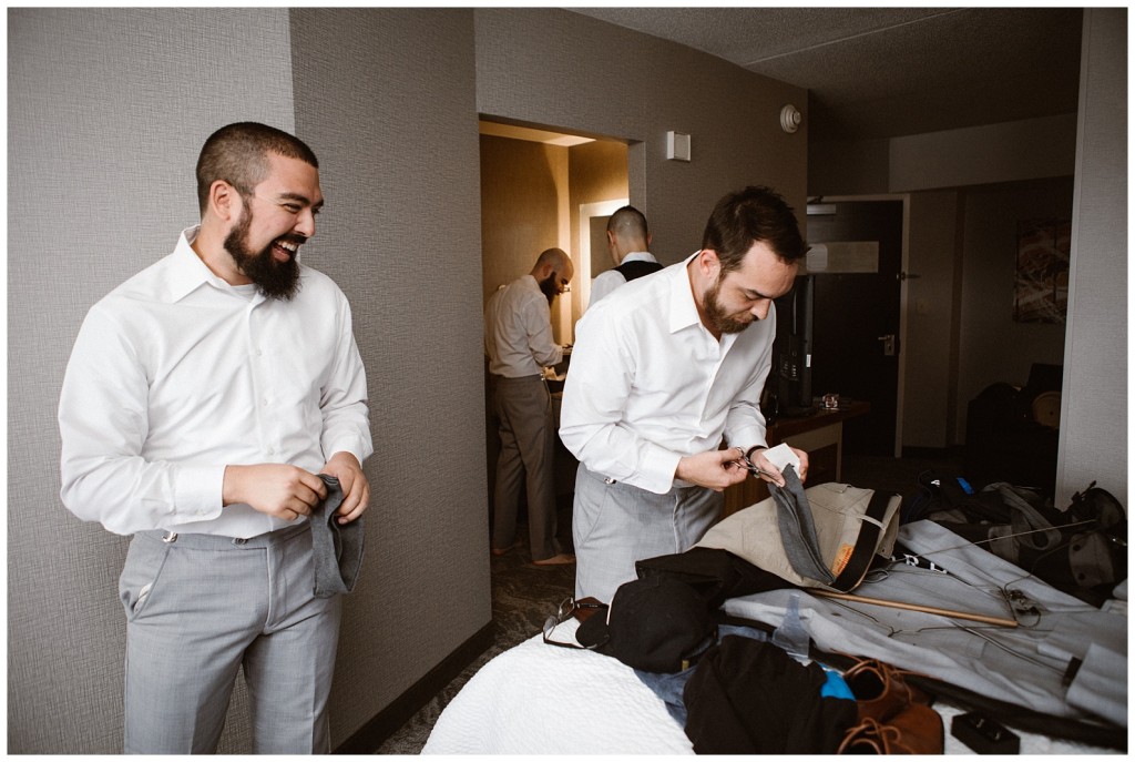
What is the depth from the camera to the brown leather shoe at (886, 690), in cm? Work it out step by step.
Edge pixels: (843, 671), (930, 707)
True span across the line of sight ≈ 15.0 cm
Span in pixels = √((930 − 843)² + (707 − 671)²) = 94 px
Focal length ≈ 720 px
Depth = focal length × true span / span in pixels = 720 × 15.0 / 94 = 114.9 cm
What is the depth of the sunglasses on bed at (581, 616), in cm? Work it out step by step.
Edge pixels: (542, 642), (608, 605)
True span across the line of sight ≈ 15.9 cm
Span in pixels = √((608 − 542)² + (642 − 605)²) = 76 px
Depth = focal length × true span / span in pixels = 720 × 15.9 / 76 = 150.6 cm
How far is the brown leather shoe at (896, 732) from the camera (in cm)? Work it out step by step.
Edge pixels: (840, 744), (944, 743)
True span across the line of sight ≈ 15.0 cm
Span in pixels = √((944 − 840)² + (744 − 743)²) = 104 px
Depth = focal length × true span / span in pixels = 720 × 15.0 / 104 = 103.8 cm
